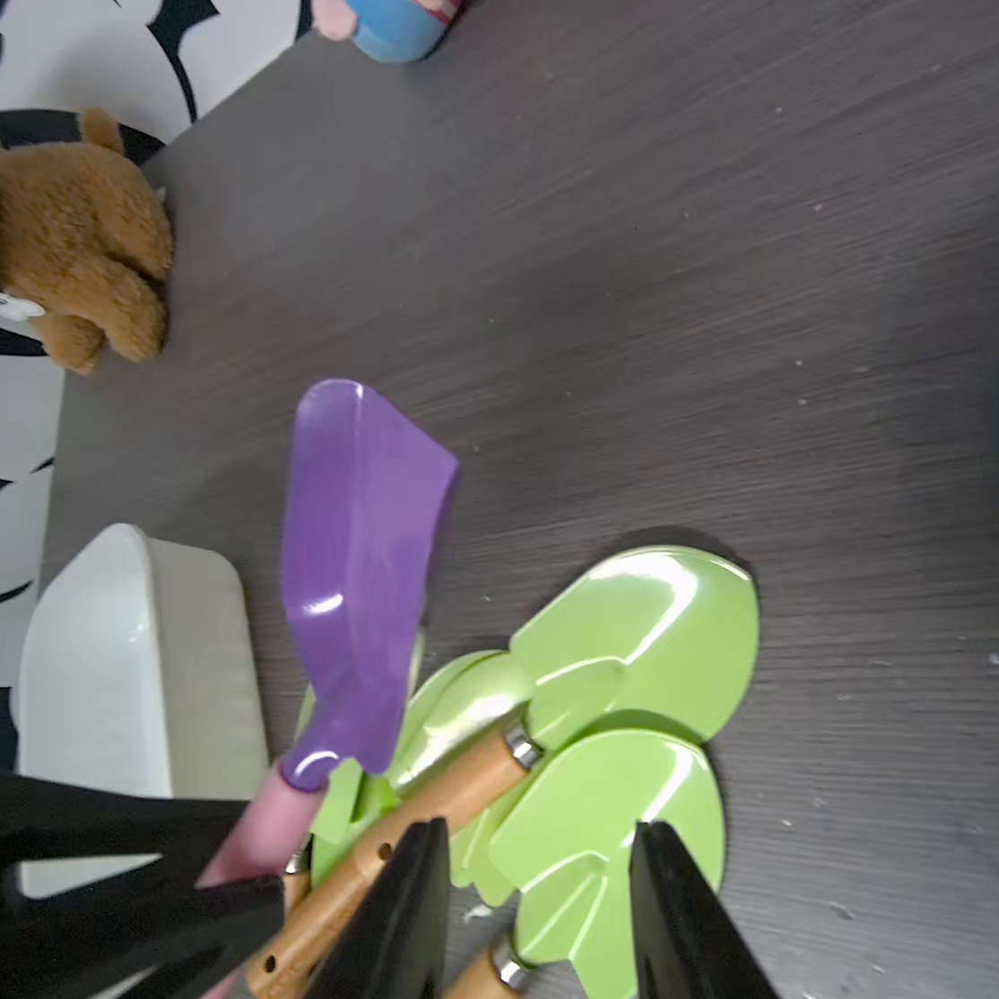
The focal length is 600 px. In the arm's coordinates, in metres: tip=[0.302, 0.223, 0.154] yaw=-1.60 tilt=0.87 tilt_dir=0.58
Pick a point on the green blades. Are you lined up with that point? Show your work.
Green blades: pixel (615, 840)
Where the gripper would land if lowered straight down: (778, 740)
Gap right in the image: about -0.060 m
Gap up in the image: about -0.037 m
Image right, in the arm's axes = (cos(yaw), sin(yaw)) = (cos(-1.60), sin(-1.60)) = (-0.029, -1.000)
Image up, in the arm's axes = (-sin(yaw), cos(yaw)) = (1.000, -0.029)
Move = gap right * image right + gap up * image up = -0.060 * (-0.029, -1.000) + (-0.037) * (1.000, -0.029) = (-0.035, 0.061) m
Goal = tip + move = (0.302, 0.223) + (-0.035, 0.061) = (0.267, 0.284) m
Distance to move = sqrt((-0.035)^2 + 0.061^2) = 0.070 m
Lined up (within 0.02 m)? 0.070 >= 0.02, so no
